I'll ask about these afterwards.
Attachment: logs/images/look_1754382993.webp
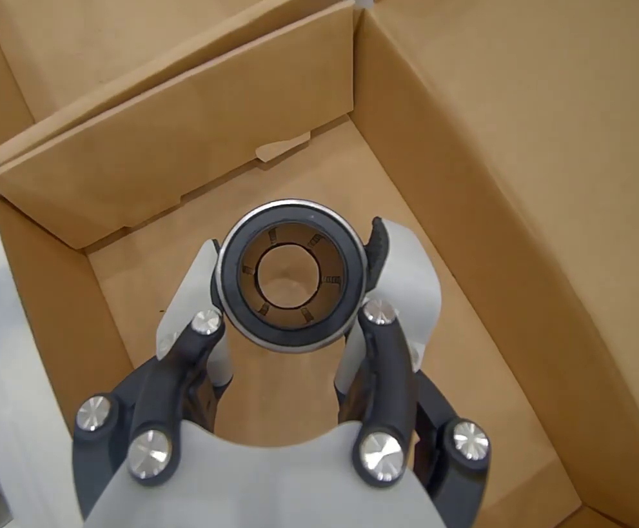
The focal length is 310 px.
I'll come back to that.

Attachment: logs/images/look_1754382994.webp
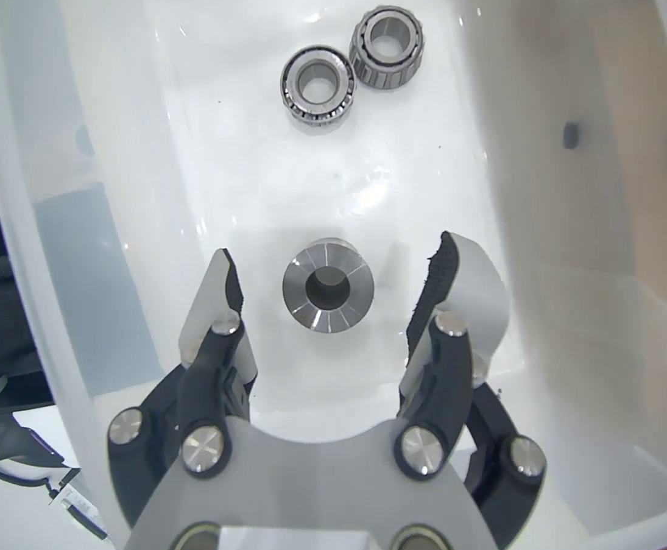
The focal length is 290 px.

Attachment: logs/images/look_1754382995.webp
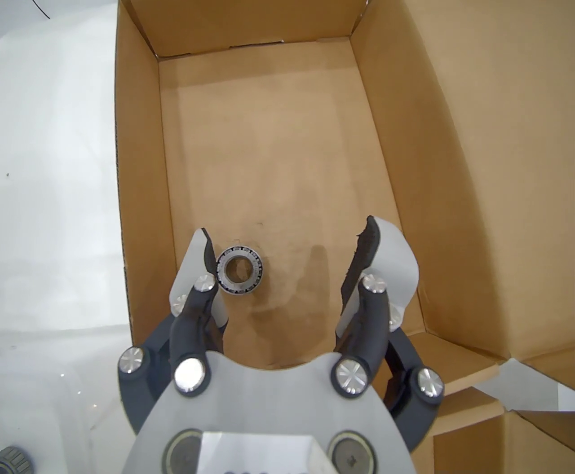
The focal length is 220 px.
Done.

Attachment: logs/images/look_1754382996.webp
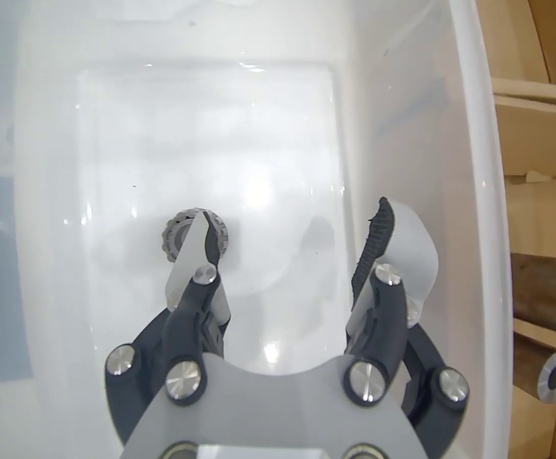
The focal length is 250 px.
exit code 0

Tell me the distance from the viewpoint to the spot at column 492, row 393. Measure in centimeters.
8.6 cm
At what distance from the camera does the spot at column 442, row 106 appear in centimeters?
9.8 cm
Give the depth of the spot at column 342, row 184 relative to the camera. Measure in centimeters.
16.8 cm
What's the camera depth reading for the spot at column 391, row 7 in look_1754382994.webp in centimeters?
12.7 cm
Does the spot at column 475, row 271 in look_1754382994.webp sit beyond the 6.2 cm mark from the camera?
yes
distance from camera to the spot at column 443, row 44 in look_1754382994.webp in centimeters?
14.1 cm
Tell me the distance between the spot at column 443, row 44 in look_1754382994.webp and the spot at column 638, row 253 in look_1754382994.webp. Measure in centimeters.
13.3 cm
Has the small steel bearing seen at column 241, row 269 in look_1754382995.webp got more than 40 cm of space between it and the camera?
no
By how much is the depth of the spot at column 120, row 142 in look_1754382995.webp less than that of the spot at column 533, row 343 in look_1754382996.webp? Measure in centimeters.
2.6 cm
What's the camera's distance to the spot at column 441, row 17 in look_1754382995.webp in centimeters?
13.9 cm
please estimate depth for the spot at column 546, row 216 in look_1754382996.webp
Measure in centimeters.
19.0 cm
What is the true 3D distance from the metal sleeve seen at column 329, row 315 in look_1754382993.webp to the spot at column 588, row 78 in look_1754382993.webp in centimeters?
12.8 cm
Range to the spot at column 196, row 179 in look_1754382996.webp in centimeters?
15.6 cm
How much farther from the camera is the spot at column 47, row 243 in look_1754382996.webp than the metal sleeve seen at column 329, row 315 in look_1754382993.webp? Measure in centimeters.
3.9 cm
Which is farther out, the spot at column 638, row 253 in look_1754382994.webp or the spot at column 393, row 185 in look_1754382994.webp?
the spot at column 393, row 185 in look_1754382994.webp
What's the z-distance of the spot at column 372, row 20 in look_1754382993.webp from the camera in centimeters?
14.0 cm
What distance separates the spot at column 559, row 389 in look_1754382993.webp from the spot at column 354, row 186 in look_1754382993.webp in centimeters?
15.0 cm
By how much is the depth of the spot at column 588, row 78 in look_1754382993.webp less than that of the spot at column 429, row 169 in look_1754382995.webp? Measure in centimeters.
4.2 cm
